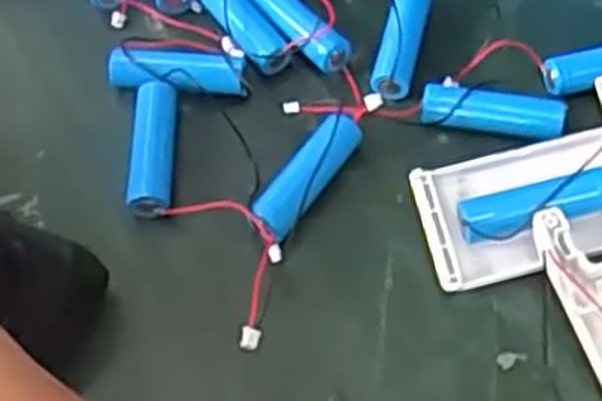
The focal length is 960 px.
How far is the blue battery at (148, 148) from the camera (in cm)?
33.1
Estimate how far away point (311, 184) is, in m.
0.315
